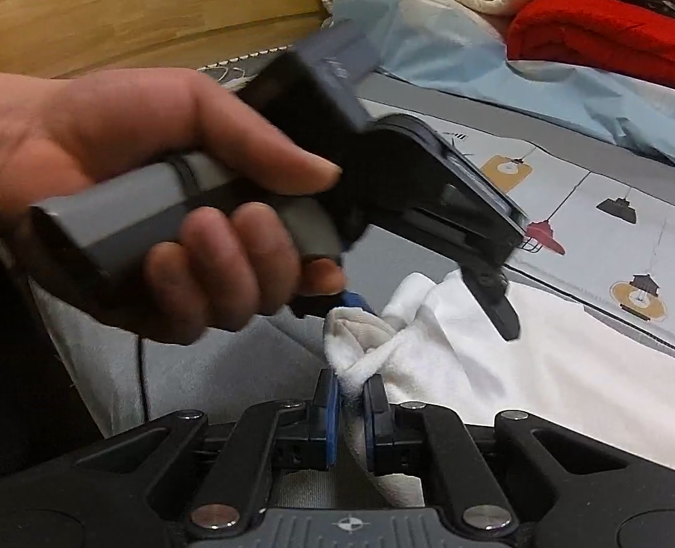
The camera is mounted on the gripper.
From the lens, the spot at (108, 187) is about 145 mm away.
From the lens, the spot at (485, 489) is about 64 mm away.
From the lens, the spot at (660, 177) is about 612 mm away.
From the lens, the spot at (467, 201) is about 198 mm away.
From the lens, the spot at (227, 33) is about 1090 mm away.
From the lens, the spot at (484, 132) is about 719 mm away.
